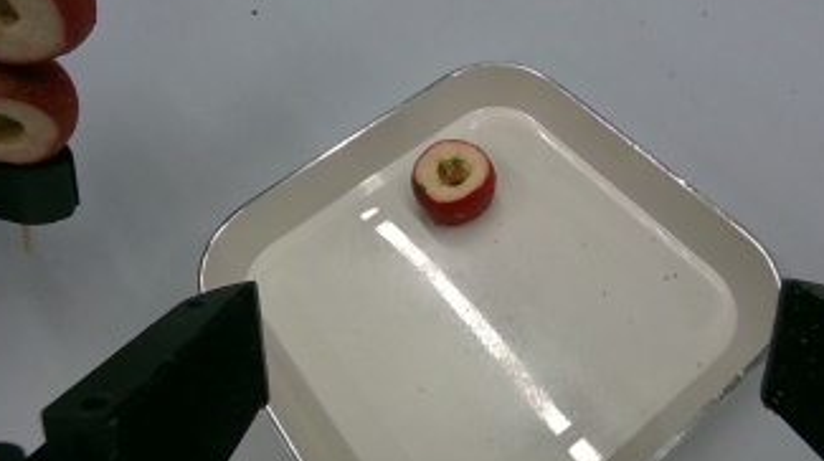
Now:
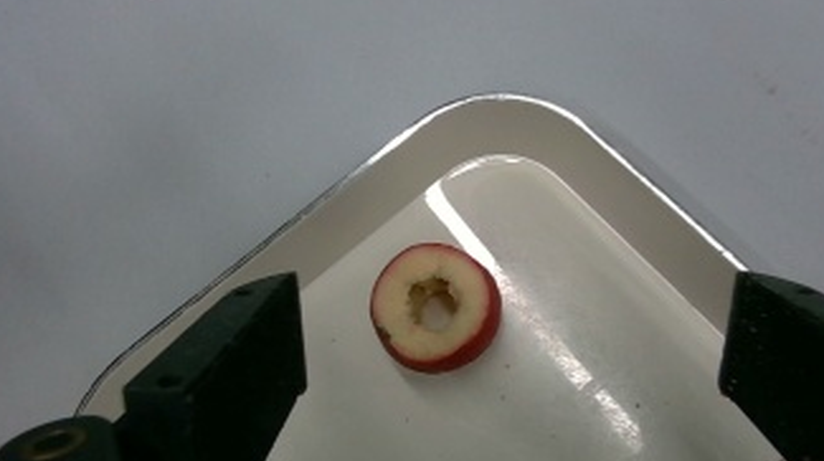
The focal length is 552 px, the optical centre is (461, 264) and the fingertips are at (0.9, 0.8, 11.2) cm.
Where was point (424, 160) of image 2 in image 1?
[447, 104]
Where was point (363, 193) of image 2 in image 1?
[408, 119]
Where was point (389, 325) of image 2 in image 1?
[425, 182]
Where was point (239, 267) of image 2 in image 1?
[323, 154]
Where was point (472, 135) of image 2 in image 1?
[478, 91]
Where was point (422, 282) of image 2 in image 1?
[445, 162]
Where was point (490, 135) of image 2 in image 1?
[490, 92]
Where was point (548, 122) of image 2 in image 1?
[529, 82]
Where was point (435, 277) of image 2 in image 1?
[454, 158]
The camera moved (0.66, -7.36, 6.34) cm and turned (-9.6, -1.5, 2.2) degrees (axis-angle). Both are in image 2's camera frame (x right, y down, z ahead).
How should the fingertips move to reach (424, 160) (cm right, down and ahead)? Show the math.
Match in image 1: (447, 104)
Lens distortion: small
Without the rotation = (447, 104) rotated by (9.6, 1.5, -2.2) degrees = (453, -2)
Disparity in y = -2 − 160 = -162 px
Pixels from centre = -2 − 264 = -266 px
Depth = (focal length × move down − pixels from centre × move ahead) ÷ disparity = (552 × (-7.36) − (-266) × 6.34) ÷ (-162) = (-4062.72 − (-1686.44)) ÷ (-162) = -2376.28 ÷ (-162) = 14.7 cm
Right of the camera = (x − centre x) × depth ÷ focal length = (424 − 461) × 14.7 ÷ 552 = -1.0 cm
Down from the camera = (y − centre y) × depth ÷ focal length = (160 − 264) × 14.7 ÷ 552 = -2.8 cm
Offset = (right, down, depth) − fingertips = (-1.0, -2.8, 14.7) − (0.9, 0.8, 11.2) = (-1.9, -3.6, 3.5) cm
Between the fingers? no
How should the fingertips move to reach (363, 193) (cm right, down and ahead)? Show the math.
Match in image 1: (408, 119)
Lens distortion: small
Without the rotation = (408, 119) rotated by (9.6, 1.5, -2.2) degrees = (412, 17)
Disparity in y = 17 − 193 = -176 px
Pixels from centre = 17 − 264 = -247 px
Depth = (focal length × move down − pixels from centre × move ahead) ÷ disparity = (552 × (-7.36) − (-247) × 6.34) ÷ (-176) = (-4062.72 − (-1565.98)) ÷ (-176) = -2496.74 ÷ (-176) = 14.2 cm
Right of the camera = (x − centre x) × depth ÷ focal length = (363 − 461) × 14.2 ÷ 552 = -2.5 cm
Down from the camera = (y − centre y) × depth ÷ focal length = (193 − 264) × 14.2 ÷ 552 = -1.8 cm
Offset = (right, down, depth) − fingertips = (-2.5, -1.8, 14.2) − (0.9, 0.8, 11.2) = (-3.4, -2.6, 3.0) cm
Between the fingers? no
